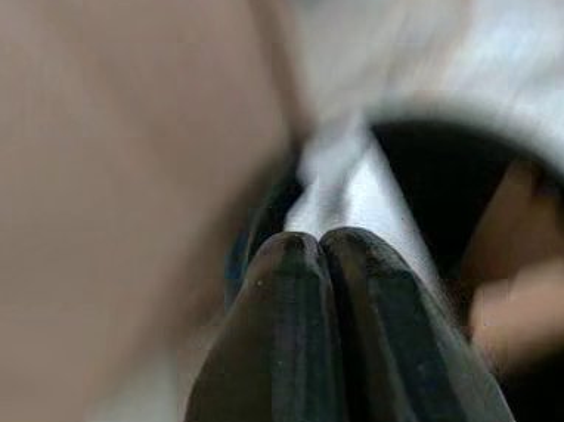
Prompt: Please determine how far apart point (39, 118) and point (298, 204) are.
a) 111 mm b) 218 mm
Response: b

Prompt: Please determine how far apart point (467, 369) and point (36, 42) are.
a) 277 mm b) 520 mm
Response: a

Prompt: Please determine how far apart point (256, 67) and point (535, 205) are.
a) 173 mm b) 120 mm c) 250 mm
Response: c

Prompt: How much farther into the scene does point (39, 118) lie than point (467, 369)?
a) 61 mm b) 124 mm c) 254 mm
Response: c

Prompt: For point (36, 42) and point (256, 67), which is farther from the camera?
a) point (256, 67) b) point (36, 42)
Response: a

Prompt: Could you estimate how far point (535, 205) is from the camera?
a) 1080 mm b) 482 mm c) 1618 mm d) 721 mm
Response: b

